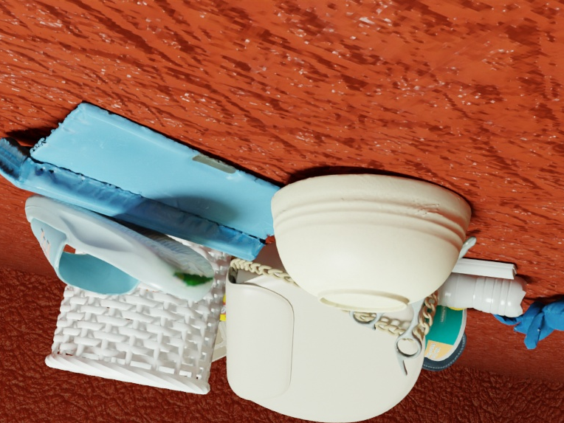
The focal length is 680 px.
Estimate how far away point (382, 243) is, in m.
0.474
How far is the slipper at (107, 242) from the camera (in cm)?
59.5
